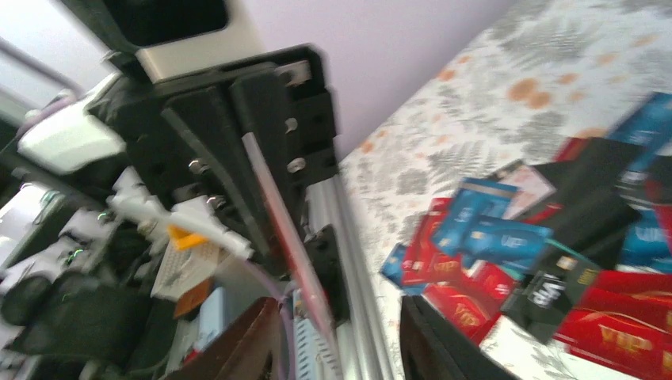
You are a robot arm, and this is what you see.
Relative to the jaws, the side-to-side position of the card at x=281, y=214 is 2.0 cm to the left.
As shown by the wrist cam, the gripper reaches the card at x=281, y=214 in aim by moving up.
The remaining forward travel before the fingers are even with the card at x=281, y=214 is 2.3 cm.
